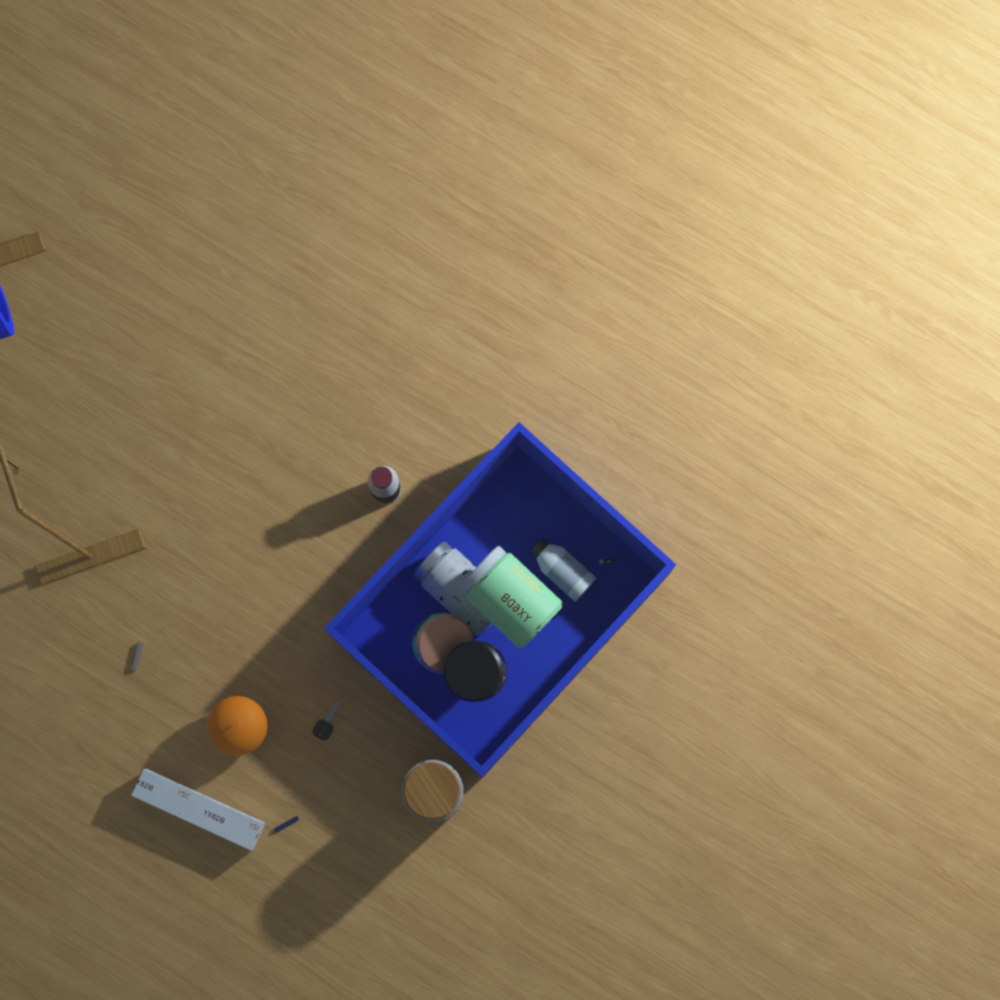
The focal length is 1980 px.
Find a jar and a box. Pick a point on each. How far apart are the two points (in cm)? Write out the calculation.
Jar: pixel (510, 597), depth ≈ 272.9 cm
Box: pixel (198, 809), depth ≈ 279.9 cm
Offset across the image ≈ 53.4 cm
Depth offset = 279.9 − 272.9 = 7.0 cm
Total distance = √(offset across the image² + depth offset²) = √(53.4² + 7.0²) = 53.9 cm
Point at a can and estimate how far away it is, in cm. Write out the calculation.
Position in the image: (475, 671)
Opposite edges: (443, 671), (506, 671)
Span in the image = 506 − 443 = 63 px
True span ≈ 8.9 cm
Distance = focal length × true span / span in the image = 1980 × 8.9 / 63 = 279.7 cm
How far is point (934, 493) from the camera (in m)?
2.913
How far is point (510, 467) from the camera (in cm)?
291.4
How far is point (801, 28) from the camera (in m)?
3.029
